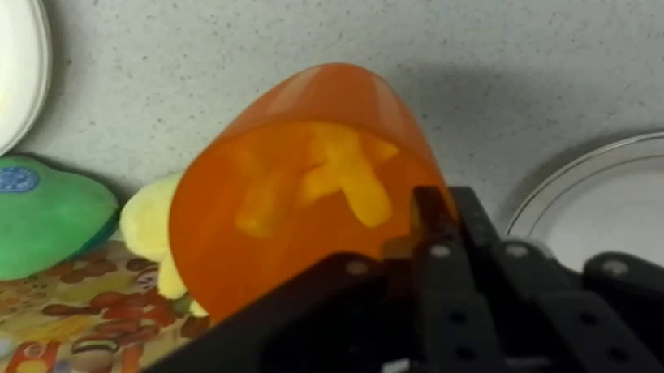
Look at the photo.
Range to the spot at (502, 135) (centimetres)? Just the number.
30.9
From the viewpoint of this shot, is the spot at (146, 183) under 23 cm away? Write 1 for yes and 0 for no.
0
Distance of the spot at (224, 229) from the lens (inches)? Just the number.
7.3
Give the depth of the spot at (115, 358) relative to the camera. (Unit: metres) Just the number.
0.282
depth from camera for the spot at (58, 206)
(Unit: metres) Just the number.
0.300
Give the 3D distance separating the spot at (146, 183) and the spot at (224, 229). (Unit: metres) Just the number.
0.164
